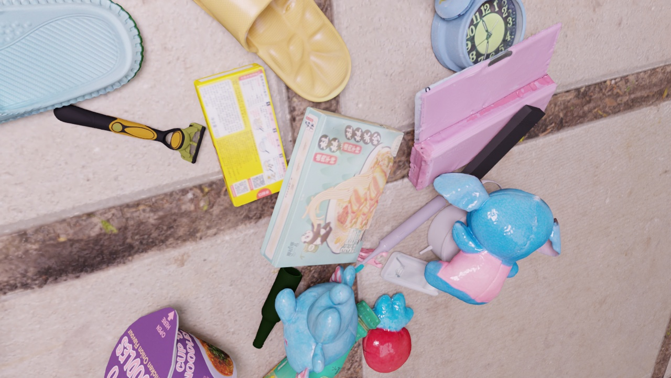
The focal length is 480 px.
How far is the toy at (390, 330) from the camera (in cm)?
76.9
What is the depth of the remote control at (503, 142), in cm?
68.7
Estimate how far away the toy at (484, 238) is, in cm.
67.9
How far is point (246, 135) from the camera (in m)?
0.539
